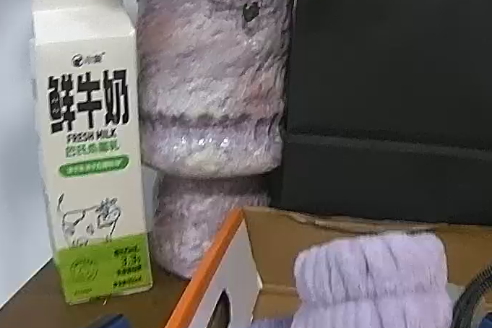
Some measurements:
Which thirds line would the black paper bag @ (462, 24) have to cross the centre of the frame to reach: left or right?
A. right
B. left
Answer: B. left
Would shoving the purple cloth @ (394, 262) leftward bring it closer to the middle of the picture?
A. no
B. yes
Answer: B. yes
